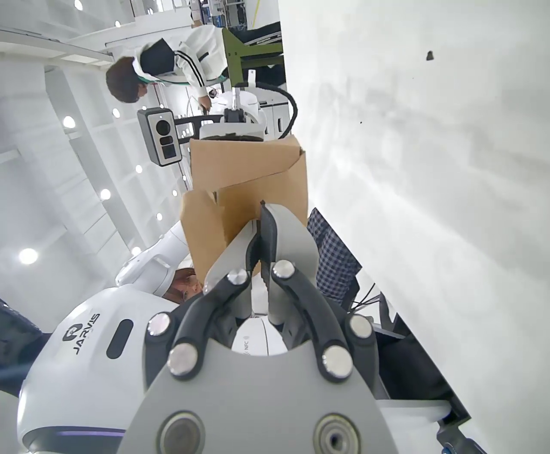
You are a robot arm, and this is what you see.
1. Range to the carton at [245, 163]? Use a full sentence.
The estimated depth of the carton at [245, 163] from the camera is 0.13 m.
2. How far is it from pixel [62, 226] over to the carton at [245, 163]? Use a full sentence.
distance from pixel [62, 226] to the carton at [245, 163] is roughly 5.06 m
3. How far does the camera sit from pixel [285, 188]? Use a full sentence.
The camera is separated from pixel [285, 188] by 0.14 m.
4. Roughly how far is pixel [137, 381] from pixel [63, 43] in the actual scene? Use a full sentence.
Going straight from pixel [137, 381] to pixel [63, 43] covers 5.12 m.
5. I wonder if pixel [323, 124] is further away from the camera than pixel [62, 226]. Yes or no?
no
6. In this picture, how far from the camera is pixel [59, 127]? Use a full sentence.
The camera sees pixel [59, 127] at a depth of 3.40 m.
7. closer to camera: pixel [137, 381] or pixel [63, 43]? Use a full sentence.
In the depth comparison of pixel [137, 381] and pixel [63, 43], the closer one is pixel [137, 381].
